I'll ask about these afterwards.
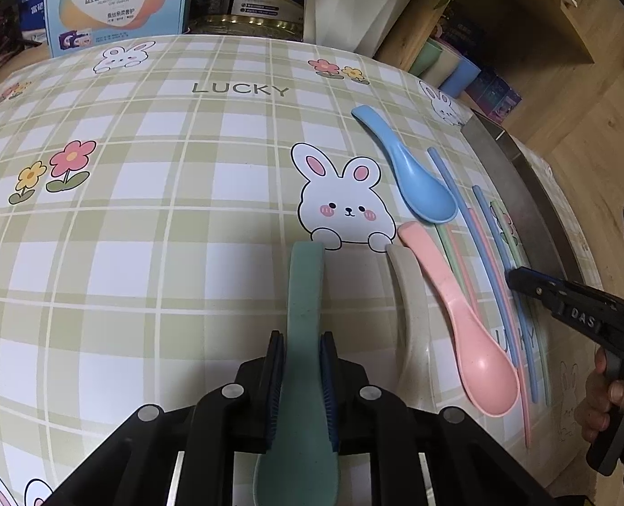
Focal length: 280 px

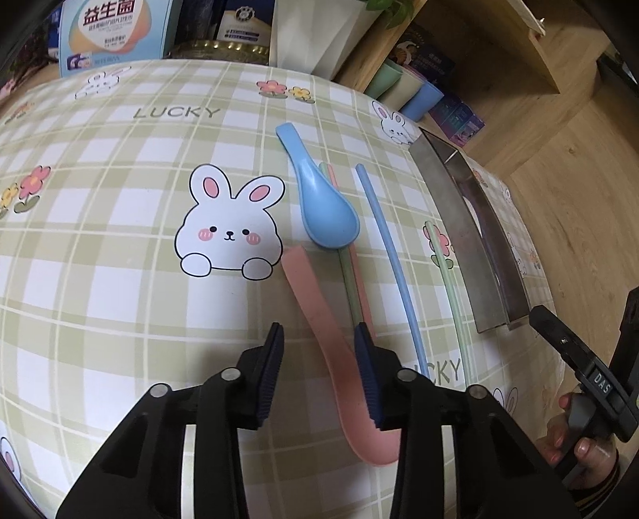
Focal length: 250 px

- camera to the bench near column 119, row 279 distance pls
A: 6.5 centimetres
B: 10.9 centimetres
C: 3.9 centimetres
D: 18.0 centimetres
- B
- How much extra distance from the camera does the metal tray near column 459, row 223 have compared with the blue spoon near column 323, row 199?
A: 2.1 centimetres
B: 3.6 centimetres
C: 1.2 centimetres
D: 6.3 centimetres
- D
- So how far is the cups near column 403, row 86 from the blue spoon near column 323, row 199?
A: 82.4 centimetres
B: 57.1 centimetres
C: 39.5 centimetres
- C
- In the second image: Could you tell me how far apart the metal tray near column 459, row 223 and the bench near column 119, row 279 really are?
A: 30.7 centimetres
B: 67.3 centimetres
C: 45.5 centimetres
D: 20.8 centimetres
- A
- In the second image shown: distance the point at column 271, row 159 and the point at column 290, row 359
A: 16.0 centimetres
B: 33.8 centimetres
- A
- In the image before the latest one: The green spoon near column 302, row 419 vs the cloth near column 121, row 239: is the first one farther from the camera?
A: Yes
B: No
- B
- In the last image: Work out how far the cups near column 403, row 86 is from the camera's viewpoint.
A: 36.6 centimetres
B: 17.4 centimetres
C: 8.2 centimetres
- A
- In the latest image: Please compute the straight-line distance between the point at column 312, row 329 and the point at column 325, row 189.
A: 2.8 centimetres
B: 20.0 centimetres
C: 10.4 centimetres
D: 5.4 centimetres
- C
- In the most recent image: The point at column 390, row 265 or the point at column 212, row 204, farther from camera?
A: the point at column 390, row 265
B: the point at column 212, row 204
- A
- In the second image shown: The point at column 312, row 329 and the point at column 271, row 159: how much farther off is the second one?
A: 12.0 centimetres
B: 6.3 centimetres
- B
